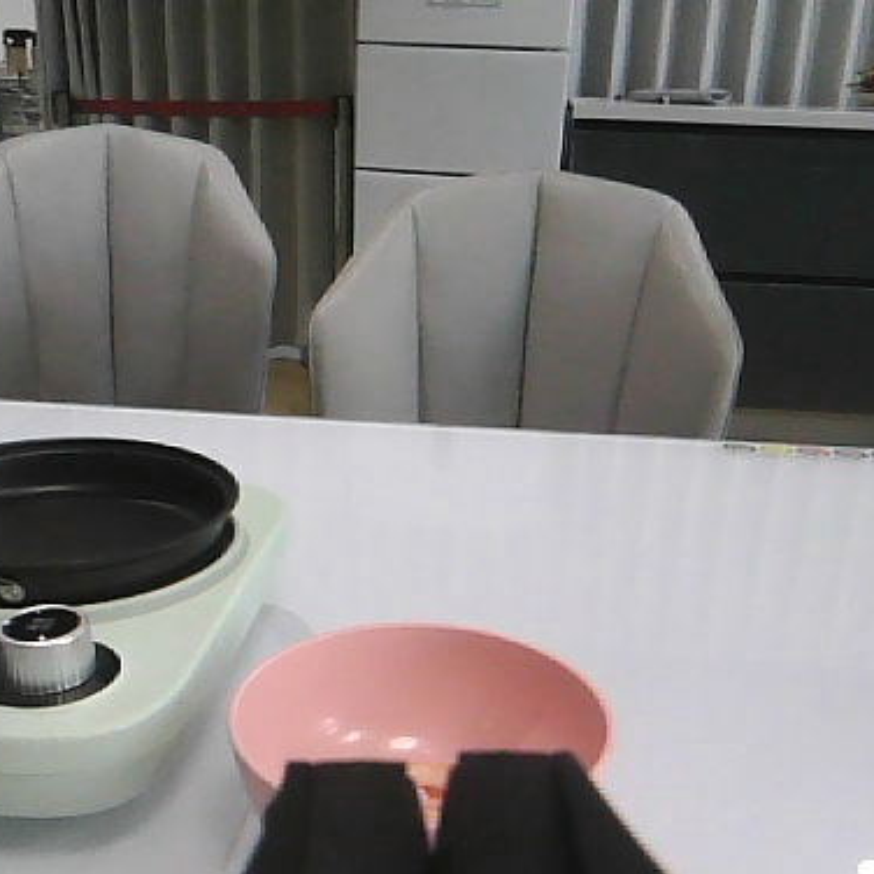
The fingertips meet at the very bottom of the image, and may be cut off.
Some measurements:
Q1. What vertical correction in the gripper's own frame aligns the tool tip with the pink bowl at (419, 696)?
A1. 5.6 inches down

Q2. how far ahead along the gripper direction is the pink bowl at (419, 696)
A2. 11.5 inches

